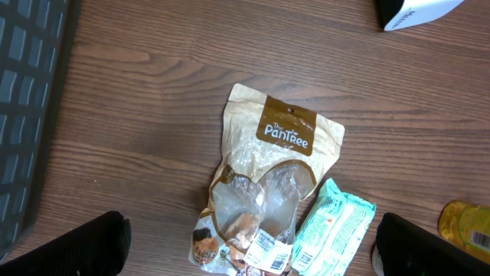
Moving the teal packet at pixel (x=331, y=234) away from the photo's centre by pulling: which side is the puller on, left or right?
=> right
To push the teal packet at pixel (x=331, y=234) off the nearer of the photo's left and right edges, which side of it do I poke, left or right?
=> left
